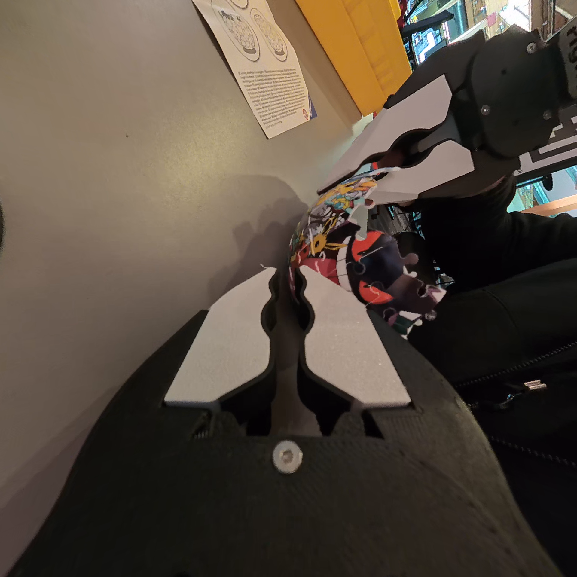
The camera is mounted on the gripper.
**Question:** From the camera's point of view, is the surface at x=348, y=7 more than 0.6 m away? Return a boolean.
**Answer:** false

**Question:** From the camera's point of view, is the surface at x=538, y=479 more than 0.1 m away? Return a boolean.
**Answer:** true

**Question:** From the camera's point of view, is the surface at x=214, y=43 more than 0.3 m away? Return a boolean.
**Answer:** false

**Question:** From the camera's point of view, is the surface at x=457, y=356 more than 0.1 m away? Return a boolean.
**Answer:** true

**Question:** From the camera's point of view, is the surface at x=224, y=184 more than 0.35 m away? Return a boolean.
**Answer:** false

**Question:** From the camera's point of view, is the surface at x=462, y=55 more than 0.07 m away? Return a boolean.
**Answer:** true

